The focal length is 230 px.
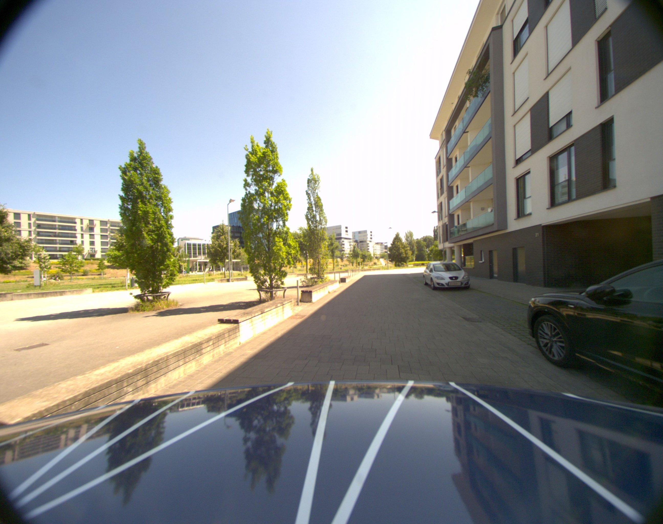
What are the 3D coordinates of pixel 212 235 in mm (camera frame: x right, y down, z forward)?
(-15893, -3776, 30672)

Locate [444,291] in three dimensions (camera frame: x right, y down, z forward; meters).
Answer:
(5.70, 1.38, 11.91)

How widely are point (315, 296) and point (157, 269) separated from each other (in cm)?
644

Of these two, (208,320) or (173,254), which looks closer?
(208,320)

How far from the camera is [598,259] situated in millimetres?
10221

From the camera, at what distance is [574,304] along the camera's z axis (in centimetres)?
323

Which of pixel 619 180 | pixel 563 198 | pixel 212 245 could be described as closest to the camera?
pixel 619 180

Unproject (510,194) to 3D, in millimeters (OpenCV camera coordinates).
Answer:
(10204, -4025, 13340)

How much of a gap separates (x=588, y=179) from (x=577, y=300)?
8.38m

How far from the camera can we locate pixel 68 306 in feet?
37.7

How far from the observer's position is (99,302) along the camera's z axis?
12429 millimetres

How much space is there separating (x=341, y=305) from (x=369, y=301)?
127 cm

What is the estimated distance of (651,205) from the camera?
260 inches

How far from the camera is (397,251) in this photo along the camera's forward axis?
5206cm

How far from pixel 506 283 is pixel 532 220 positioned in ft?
13.8

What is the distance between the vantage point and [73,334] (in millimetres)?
6871

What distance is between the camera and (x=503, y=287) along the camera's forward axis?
1214 cm

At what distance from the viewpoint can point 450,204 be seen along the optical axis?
23.8 metres

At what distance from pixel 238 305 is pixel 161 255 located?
360cm

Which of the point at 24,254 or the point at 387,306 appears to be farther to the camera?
the point at 24,254

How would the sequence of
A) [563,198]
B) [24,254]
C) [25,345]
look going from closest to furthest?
[25,345] → [563,198] → [24,254]

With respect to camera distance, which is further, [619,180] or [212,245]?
[212,245]

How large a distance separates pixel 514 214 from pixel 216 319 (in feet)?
51.6
